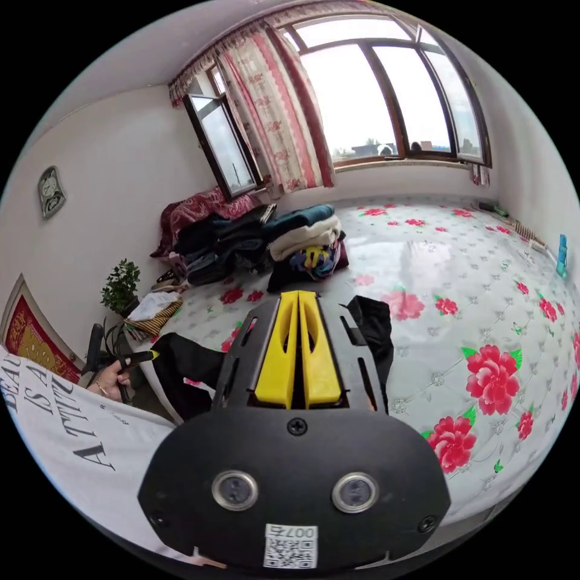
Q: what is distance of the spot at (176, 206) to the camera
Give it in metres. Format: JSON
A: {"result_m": 1.48}
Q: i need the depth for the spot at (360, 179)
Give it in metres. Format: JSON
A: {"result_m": 1.37}
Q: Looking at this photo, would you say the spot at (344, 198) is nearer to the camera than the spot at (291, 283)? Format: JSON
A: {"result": false}
